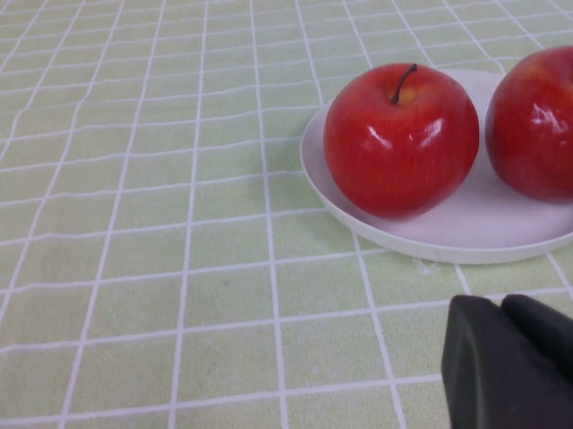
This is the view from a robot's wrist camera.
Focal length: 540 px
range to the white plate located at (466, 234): 29.8 centimetres
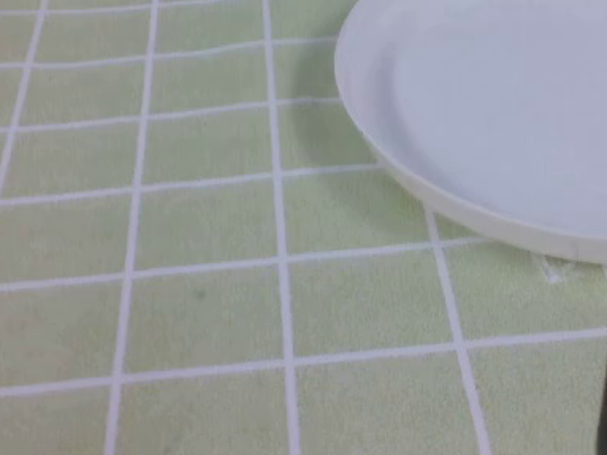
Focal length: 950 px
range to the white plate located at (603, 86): 34.3 centimetres
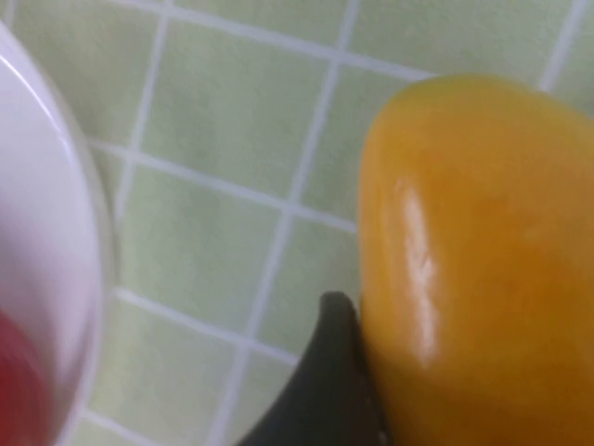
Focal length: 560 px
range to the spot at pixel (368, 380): 10.6 centimetres
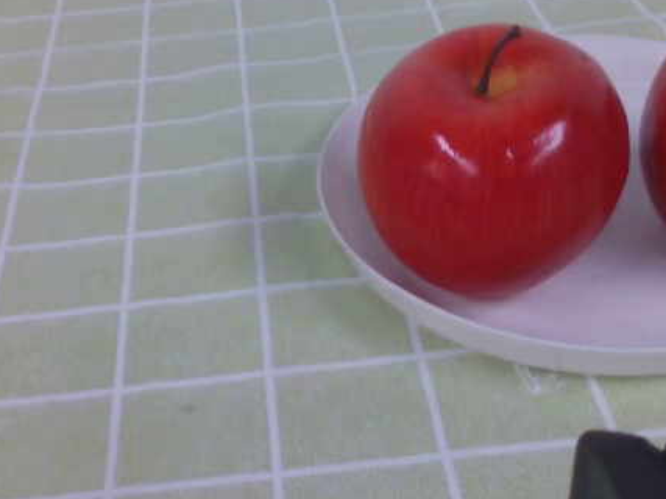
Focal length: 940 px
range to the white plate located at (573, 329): 30.0 centimetres
